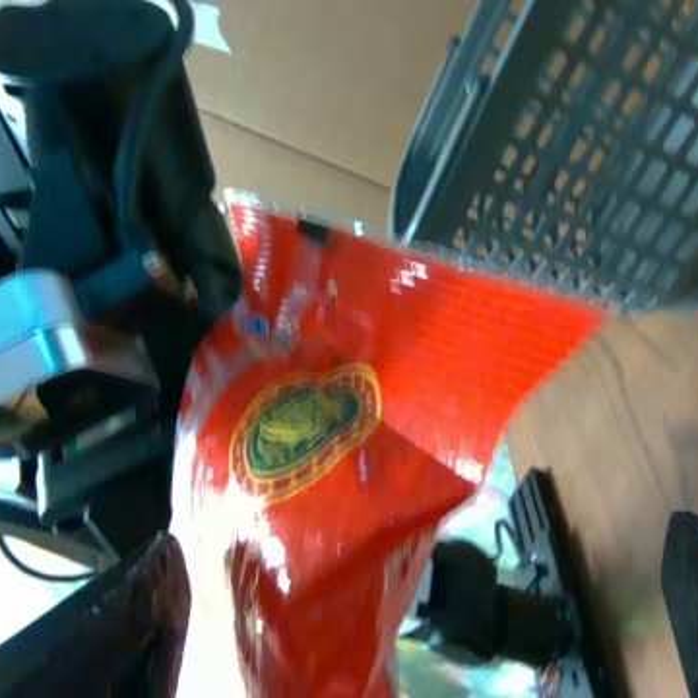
(1) Relative to the TCP, is the basket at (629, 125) off to the right?
Solution: yes
(2) How far away along the pointing direction is the basket from the gripper fingertips? Answer in cm. Tell me briefly.
Solution: The basket: 41.9cm.
(3) wrist view, fingers at the basket, up or down? Tell me briefly.
Solution: Move up in the image.
